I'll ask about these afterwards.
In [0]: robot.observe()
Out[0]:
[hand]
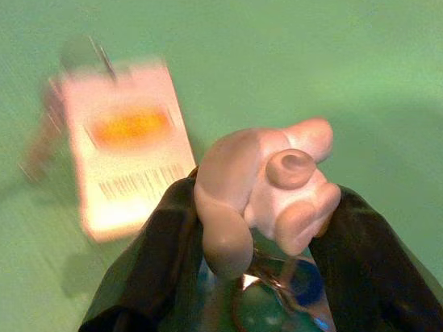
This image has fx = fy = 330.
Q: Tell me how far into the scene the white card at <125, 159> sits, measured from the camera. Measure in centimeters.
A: About 14.0 cm from the camera.
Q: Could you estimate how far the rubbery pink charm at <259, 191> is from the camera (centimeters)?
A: 8.1 cm or so.
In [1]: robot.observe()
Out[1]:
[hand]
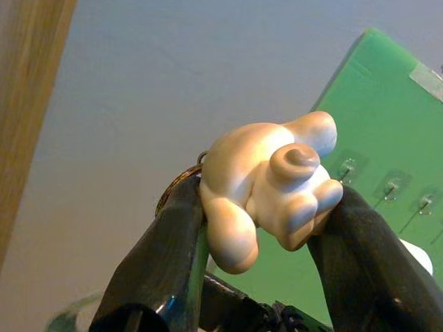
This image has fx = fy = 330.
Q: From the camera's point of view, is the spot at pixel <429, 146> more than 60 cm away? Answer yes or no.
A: no
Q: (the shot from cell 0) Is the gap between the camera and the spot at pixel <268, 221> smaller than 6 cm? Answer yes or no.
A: no
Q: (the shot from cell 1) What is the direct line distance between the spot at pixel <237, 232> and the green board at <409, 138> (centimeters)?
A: Roughly 44.6 cm in a straight line.
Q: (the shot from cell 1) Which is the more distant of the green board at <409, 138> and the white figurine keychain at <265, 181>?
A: The green board is further away.
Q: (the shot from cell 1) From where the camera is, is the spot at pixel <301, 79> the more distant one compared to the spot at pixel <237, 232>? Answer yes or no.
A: yes
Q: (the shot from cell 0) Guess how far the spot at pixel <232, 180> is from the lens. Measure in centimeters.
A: 8.1 cm.
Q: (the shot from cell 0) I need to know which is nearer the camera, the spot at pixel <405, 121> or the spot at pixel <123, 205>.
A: The nearer one is the spot at pixel <123, 205>.
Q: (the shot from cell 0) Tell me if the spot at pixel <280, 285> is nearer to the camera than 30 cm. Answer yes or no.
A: yes
